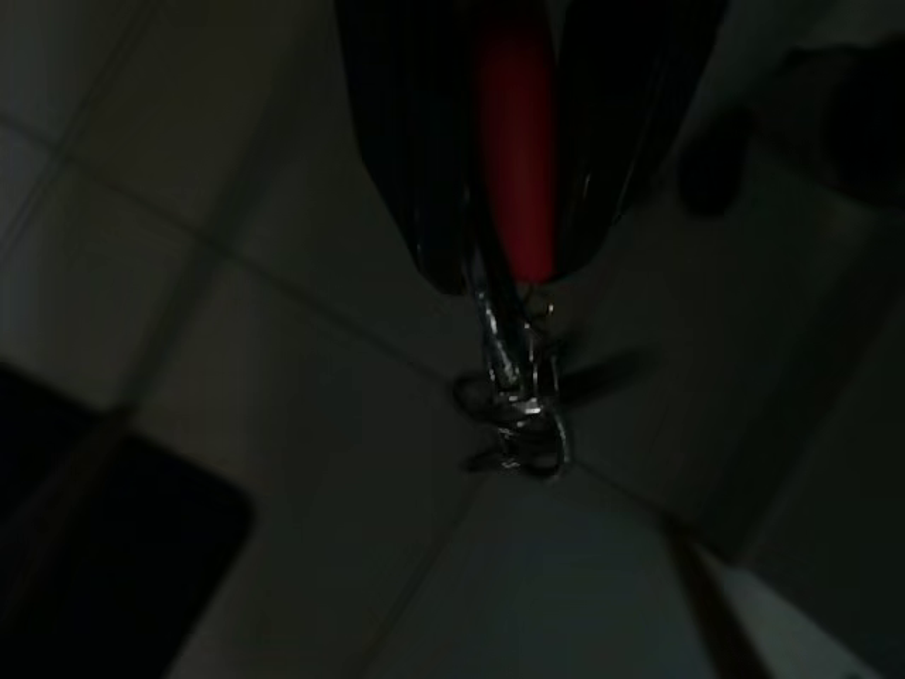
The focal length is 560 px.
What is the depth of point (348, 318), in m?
0.722
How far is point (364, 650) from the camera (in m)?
0.798
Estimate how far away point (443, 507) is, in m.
0.766
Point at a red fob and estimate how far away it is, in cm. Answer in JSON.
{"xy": [516, 142], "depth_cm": 7.2}
